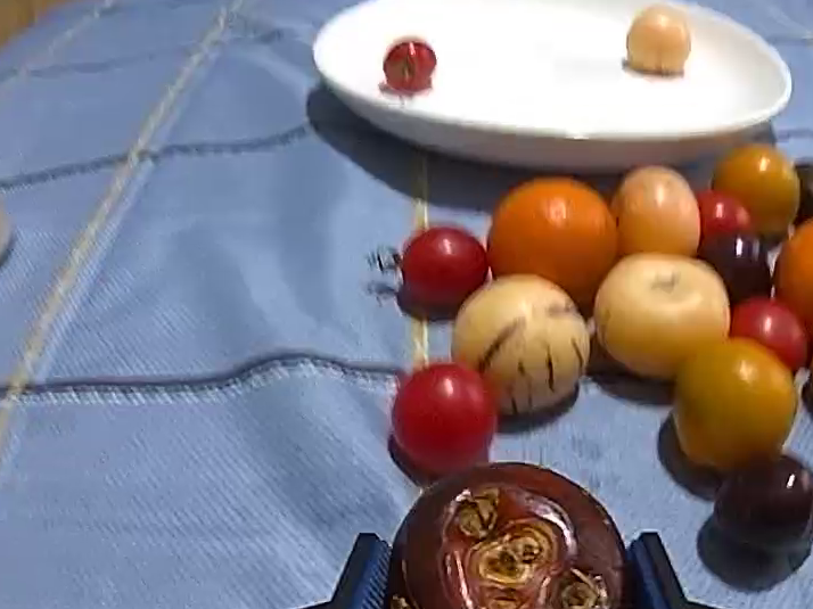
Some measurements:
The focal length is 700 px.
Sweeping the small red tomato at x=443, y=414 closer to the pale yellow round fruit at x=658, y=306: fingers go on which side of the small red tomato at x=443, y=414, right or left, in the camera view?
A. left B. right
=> A. left
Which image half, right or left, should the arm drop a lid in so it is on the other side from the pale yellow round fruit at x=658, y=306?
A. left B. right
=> A. left
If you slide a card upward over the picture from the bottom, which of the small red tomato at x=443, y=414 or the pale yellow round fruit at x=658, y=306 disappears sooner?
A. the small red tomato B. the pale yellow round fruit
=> A. the small red tomato
